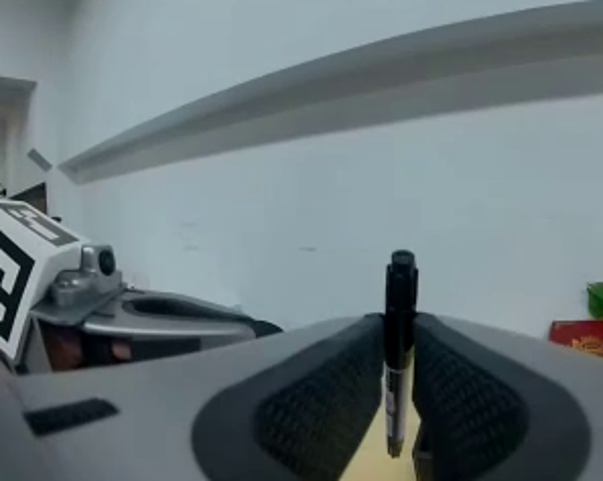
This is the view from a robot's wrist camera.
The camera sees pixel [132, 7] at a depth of 129 cm.
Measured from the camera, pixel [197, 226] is 135 cm away.
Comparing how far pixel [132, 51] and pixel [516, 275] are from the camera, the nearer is pixel [516, 275].
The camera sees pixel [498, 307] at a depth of 68 cm.
